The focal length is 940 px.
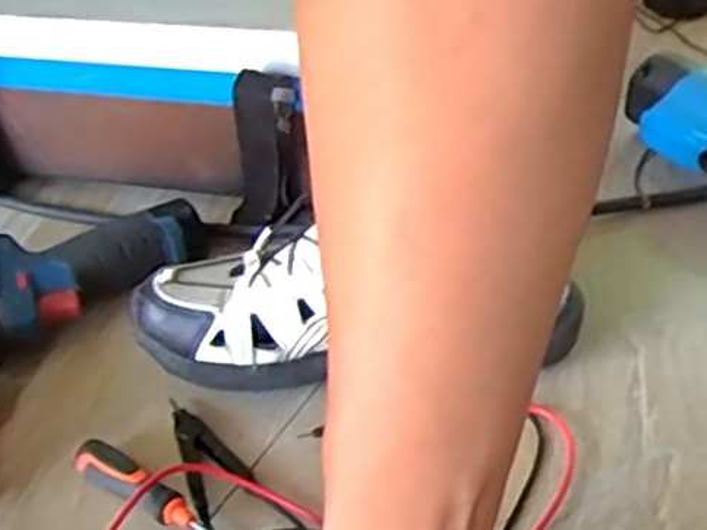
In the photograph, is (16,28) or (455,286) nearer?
(455,286)

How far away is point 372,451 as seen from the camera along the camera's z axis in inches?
11.84

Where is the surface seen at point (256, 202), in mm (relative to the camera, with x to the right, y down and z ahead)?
(-73, -47, 710)

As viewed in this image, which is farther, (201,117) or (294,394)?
(201,117)

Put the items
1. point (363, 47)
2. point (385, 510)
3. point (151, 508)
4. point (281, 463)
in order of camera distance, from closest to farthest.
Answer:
point (363, 47) → point (385, 510) → point (151, 508) → point (281, 463)

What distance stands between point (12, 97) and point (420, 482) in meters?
0.574

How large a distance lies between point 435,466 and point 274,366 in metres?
0.289

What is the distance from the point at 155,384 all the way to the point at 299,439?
11.6cm

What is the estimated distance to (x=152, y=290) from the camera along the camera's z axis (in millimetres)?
577

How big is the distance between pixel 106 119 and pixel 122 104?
0.070ft

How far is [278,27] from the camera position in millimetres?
639

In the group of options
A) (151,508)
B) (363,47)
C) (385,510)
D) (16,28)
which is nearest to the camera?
(363,47)

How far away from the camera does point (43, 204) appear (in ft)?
2.544

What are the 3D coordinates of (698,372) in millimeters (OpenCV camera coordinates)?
(214, 67, 584)

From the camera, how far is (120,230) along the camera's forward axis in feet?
2.208

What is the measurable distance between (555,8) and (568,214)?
0.064 m

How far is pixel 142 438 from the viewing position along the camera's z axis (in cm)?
57.5

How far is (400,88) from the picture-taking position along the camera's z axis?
0.260 meters

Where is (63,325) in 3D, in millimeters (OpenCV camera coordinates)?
(-199, 42, 641)

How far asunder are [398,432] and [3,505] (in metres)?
0.338

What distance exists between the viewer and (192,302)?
0.569 metres

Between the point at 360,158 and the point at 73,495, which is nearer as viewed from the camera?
the point at 360,158

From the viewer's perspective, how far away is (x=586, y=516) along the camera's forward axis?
502mm
